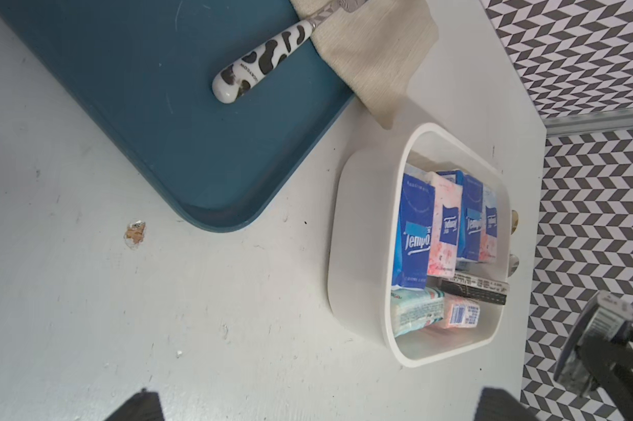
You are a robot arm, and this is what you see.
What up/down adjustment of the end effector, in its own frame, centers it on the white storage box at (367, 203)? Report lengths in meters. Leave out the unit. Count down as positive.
0.024
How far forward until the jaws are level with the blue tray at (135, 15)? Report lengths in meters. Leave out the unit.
0.127
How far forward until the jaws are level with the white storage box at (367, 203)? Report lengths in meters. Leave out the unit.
0.154
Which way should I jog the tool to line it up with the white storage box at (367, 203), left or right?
right
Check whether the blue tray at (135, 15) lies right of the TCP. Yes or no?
No.
